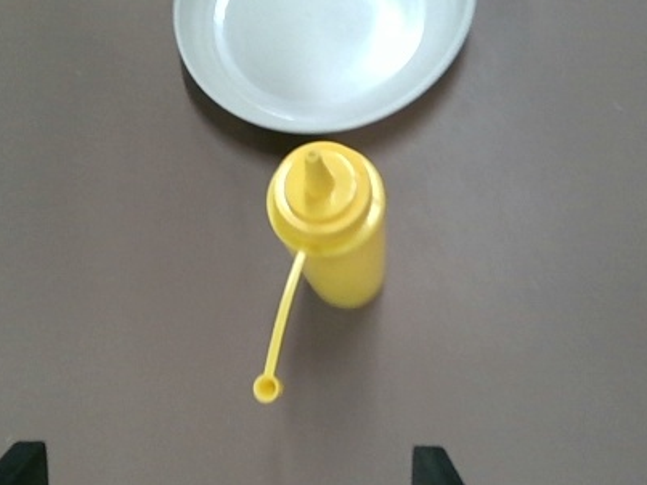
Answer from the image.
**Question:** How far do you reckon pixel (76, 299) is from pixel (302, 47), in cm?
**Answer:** I'd say 22.7 centimeters.

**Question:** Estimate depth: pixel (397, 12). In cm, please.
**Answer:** I'd say 41.7 centimeters.

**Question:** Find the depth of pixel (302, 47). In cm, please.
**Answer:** It's roughly 41.9 centimeters from the lens.

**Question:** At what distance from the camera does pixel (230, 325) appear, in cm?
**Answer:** The depth is 38.3 centimeters.

